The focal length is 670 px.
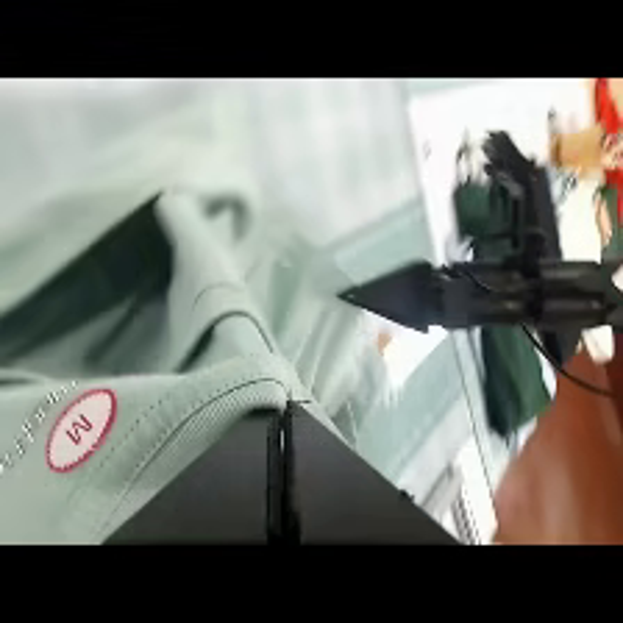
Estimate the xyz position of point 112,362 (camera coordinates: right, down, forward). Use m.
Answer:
(-0.112, 0.026, 0.423)

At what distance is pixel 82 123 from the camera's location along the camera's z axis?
418 mm

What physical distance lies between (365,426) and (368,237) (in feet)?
0.646

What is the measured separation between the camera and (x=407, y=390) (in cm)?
75.7

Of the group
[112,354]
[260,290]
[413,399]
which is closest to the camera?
[112,354]

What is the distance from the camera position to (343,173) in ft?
2.202

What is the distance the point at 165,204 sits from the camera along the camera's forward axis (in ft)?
1.546

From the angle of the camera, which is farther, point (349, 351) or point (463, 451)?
point (463, 451)

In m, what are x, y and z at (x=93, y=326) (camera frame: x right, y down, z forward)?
(-0.123, 0.003, 0.418)

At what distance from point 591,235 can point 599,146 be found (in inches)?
10.22

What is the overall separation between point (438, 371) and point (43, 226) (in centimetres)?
55.3

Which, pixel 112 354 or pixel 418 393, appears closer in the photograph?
pixel 112 354

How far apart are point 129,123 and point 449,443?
1.866 feet

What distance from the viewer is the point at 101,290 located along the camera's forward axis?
0.425m

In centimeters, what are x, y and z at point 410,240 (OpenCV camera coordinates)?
(14.0, -9.6, 78.1)

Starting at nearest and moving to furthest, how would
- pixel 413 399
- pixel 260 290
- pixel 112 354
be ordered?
pixel 112 354 → pixel 260 290 → pixel 413 399

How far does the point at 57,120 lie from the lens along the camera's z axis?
0.403m

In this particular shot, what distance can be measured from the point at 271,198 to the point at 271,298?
0.086 m

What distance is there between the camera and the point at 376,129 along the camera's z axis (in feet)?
2.429

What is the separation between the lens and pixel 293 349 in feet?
1.938

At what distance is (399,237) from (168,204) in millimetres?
354

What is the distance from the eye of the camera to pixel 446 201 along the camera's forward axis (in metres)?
0.873

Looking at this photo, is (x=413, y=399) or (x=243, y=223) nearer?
(x=243, y=223)
